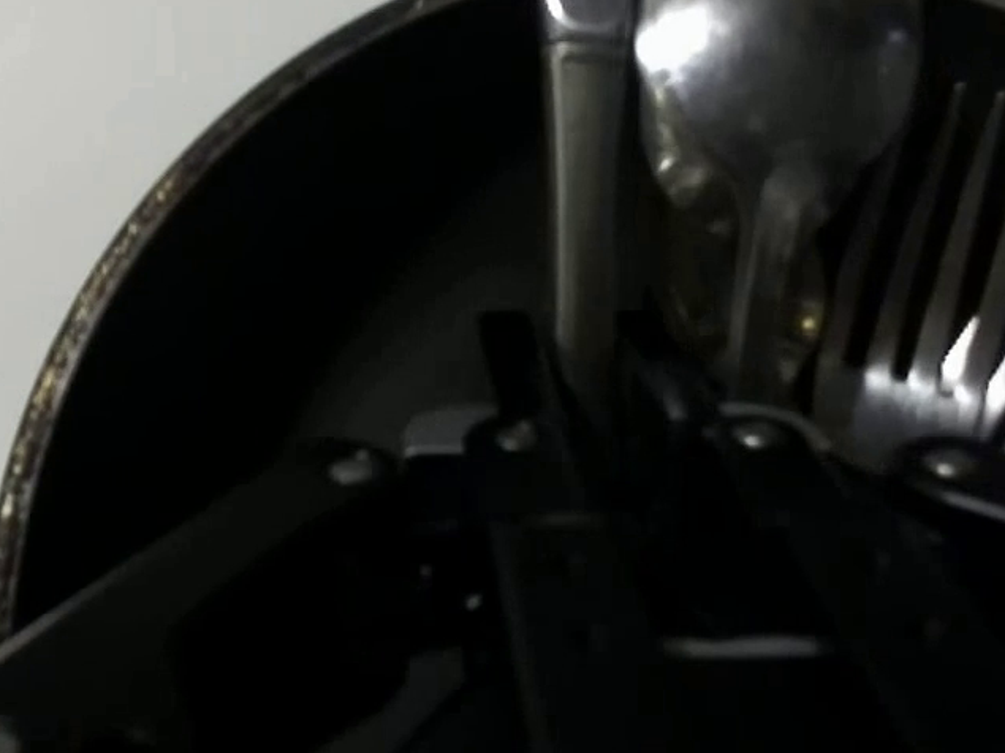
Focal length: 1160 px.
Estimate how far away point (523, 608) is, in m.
0.092
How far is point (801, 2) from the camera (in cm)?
16.3
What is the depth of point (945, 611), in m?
0.093
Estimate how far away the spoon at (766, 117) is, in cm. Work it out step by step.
True size ≈ 3.8 cm
Edges: (642, 110), (899, 125)
Apparent size = √((899 - 642)² + (125 - 110)²) = 257 px
Depth = focal length · true size / apparent size = 1160 · 3.8 / 257 = 17.2 cm
